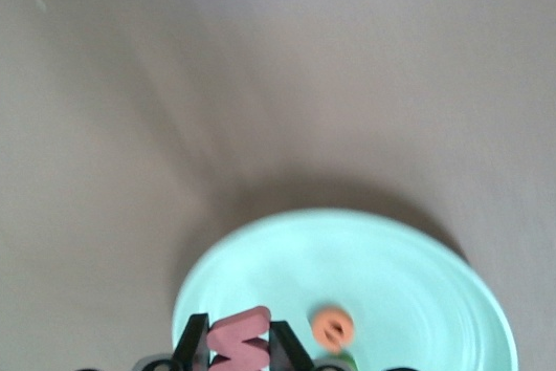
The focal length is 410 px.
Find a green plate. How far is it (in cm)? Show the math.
Pixel: (426, 314)
Endpoints: (202, 257), (514, 346)
Size in pixels = √((514 - 202)² + (346 - 257)²) = 324 px
Actual size ≈ 17.3 cm
Distance = focal length × actual size / size in pixels = 410 × 17.3 / 324 = 21.9 cm
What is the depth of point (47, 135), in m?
0.253
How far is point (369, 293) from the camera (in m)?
0.239
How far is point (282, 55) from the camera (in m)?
0.210
